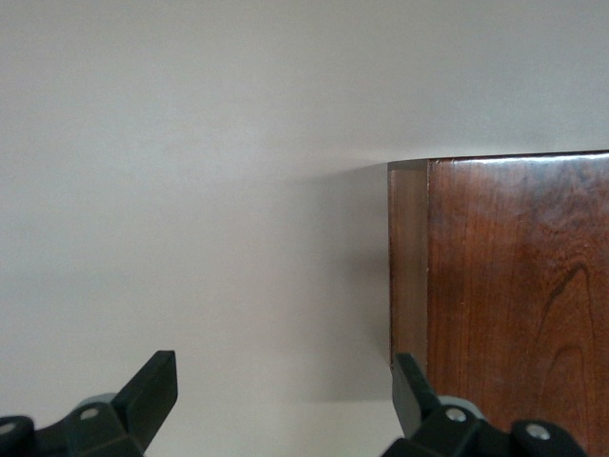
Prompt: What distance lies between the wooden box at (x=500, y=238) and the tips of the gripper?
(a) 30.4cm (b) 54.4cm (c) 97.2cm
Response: a

